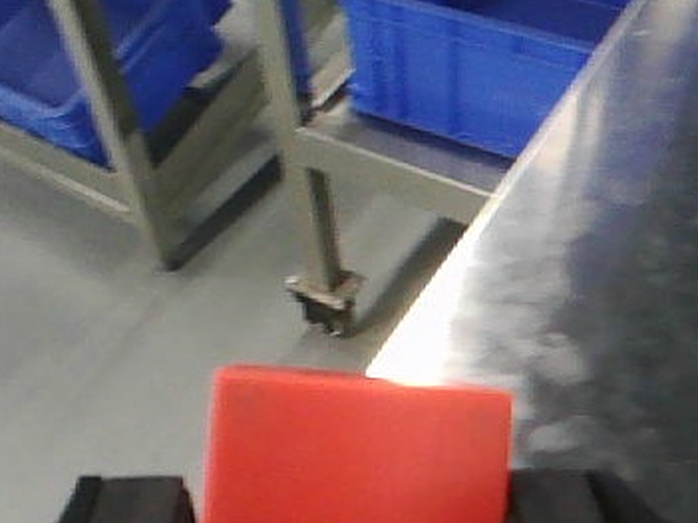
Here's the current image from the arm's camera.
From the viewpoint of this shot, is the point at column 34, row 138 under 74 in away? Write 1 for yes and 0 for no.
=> 1
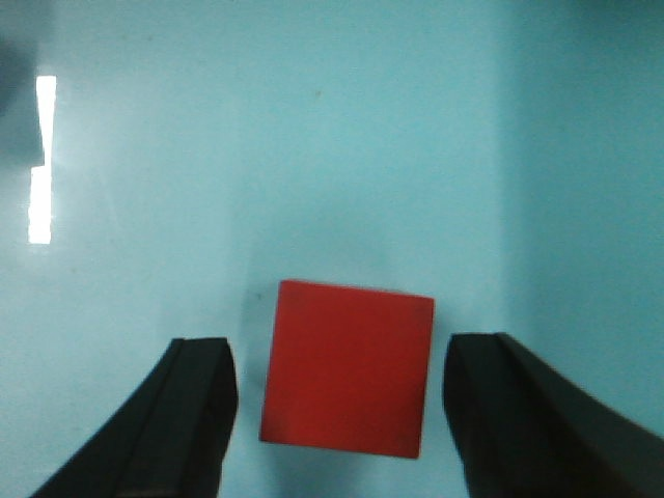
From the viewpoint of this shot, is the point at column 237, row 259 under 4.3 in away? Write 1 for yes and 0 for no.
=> 0
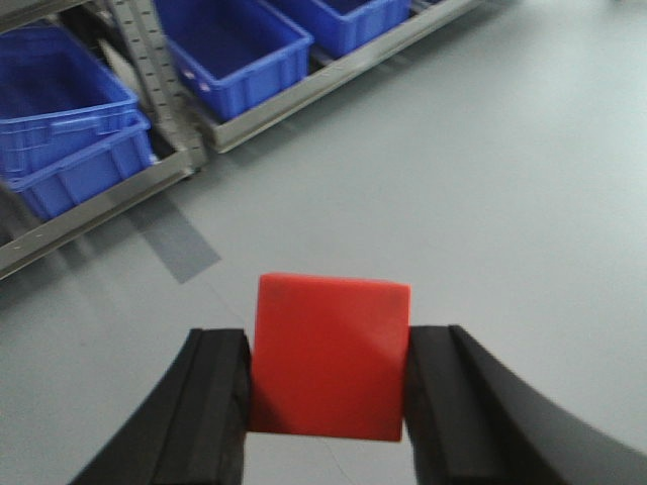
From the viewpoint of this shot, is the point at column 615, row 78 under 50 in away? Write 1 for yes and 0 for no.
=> 0
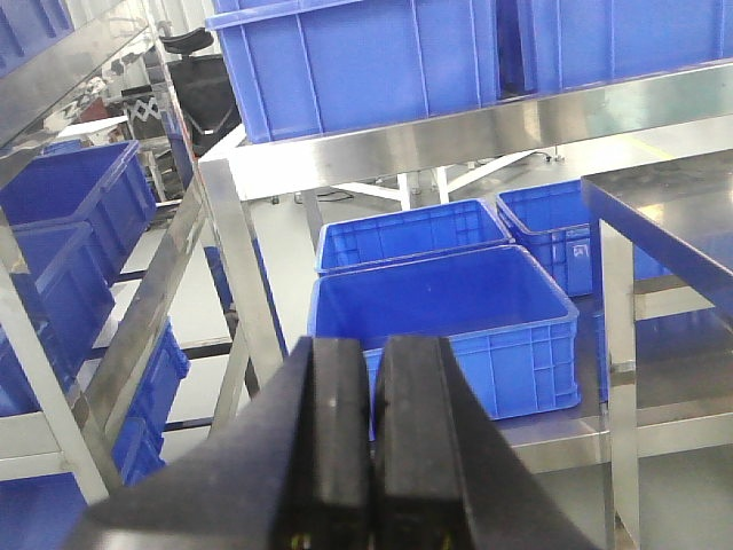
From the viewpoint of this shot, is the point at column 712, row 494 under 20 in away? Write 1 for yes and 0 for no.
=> 0
